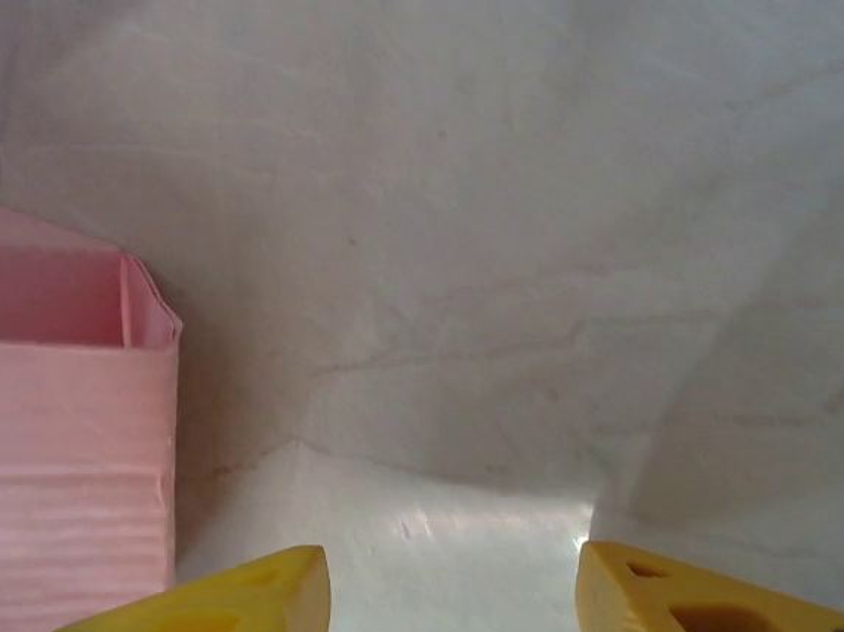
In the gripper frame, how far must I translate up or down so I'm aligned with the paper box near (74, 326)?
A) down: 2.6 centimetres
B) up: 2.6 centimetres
B
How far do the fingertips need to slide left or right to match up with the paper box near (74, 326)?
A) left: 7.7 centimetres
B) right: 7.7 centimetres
A
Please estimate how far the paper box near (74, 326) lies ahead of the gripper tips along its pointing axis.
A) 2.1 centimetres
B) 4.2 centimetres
B
